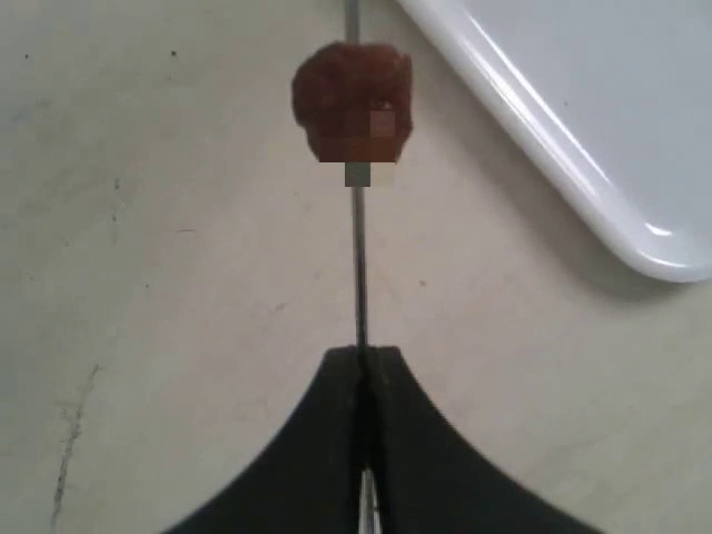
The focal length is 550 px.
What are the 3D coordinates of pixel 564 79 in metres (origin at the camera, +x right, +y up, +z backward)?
(0.075, 0.058, -0.196)

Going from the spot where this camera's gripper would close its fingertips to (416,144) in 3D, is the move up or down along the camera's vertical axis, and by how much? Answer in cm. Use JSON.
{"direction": "up", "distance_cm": 6.8}

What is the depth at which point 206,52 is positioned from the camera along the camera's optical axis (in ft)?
0.663

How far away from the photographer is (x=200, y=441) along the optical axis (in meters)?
0.209

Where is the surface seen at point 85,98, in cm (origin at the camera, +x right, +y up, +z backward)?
(-9.9, 5.3, -20.4)

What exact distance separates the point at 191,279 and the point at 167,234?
0.019 metres

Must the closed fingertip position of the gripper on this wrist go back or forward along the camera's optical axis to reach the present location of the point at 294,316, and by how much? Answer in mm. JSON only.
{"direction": "forward", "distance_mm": 86}

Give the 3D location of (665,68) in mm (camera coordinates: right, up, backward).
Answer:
(110, 61, -195)

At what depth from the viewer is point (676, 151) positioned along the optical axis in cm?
19.6

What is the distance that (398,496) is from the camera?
2.57 inches

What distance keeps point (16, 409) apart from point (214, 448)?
0.254 ft

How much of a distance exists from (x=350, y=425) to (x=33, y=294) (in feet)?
0.565

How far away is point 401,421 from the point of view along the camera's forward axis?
0.085m

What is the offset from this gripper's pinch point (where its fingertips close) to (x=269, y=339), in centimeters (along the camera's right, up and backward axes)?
(-3.3, -0.5, -8.7)

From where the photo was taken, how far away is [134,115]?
204mm

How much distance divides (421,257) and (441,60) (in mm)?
72

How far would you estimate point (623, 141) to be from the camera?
197 millimetres

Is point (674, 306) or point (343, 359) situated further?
point (674, 306)

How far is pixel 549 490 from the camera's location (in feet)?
0.674

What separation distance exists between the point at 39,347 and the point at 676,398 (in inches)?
9.35

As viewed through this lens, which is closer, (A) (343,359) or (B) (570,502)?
(A) (343,359)

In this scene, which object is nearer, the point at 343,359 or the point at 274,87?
the point at 343,359

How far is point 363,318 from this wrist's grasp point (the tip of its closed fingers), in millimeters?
85

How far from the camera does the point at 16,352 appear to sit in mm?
210

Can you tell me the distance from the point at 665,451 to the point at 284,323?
0.486 ft
